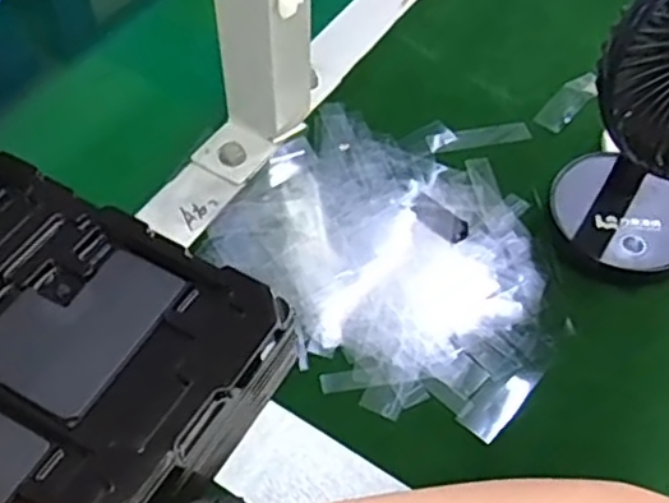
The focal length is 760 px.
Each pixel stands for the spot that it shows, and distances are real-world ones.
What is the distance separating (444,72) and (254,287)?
274mm

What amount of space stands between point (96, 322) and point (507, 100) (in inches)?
13.03

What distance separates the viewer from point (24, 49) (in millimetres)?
623

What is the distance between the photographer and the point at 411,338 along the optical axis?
0.42 meters

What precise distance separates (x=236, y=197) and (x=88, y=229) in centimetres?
10.6

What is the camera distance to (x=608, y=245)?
0.45m

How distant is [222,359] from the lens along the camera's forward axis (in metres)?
0.36

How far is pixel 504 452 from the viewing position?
39.1cm

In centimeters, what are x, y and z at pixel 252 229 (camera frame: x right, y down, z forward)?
(-5.0, -1.3, 46.6)

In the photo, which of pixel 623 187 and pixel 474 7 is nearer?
pixel 623 187

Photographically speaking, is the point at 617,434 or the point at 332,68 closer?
the point at 617,434

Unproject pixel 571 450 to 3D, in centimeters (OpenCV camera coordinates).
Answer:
(12.5, 10.5, 39.4)

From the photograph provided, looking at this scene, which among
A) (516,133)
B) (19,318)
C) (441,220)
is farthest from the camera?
(516,133)

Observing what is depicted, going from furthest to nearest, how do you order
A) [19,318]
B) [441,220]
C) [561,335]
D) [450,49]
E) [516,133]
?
1. [450,49]
2. [516,133]
3. [441,220]
4. [561,335]
5. [19,318]

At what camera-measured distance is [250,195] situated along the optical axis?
484 millimetres

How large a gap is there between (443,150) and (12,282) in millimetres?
278

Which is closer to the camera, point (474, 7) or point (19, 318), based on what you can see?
point (19, 318)

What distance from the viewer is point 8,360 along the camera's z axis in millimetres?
360

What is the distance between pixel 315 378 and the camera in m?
0.41

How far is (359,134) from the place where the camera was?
0.52 meters

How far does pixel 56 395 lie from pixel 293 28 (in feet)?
0.79

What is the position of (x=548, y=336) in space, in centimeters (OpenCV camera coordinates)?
(12.2, 4.8, 43.0)

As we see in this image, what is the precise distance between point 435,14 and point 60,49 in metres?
0.31
